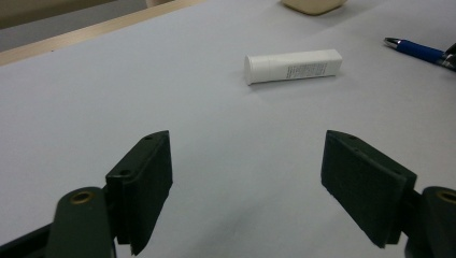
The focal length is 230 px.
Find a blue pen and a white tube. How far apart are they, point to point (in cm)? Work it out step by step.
Blue pen: at (436, 56), depth: about 23.2 cm
White tube: at (314, 63), depth: about 21.5 cm
Offset across the image: about 12.9 cm
Depth offset = 23.2 - 21.5 = 1.7 cm
Straight-line distance = sqrt(offset across the image^2 + depth offset^2) = sqrt(12.9^2 + 1.7^2) = 13.0 cm
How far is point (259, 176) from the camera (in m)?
0.16
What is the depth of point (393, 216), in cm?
6.7
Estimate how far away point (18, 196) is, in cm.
15.7
